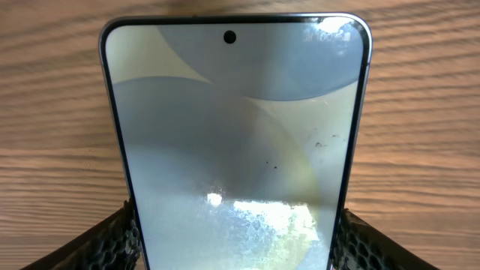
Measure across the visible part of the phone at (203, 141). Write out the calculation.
True size ≈ 7.4 cm
Edges: (119, 143), (355, 140)
Size in pixels = √((355 − 119)² + (143 − 140)²) = 236 px
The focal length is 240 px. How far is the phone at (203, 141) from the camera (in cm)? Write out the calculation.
Distance = focal length × true size / size in pixels = 240 × 7.4 / 236 = 7.5 cm
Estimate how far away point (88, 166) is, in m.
0.165
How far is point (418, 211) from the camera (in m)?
0.188
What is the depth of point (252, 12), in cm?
13.3
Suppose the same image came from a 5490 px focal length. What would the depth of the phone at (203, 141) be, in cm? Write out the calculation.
Distance = focal length × true size / size in pixels = 5490 × 7.4 / 236 = 172.1 cm
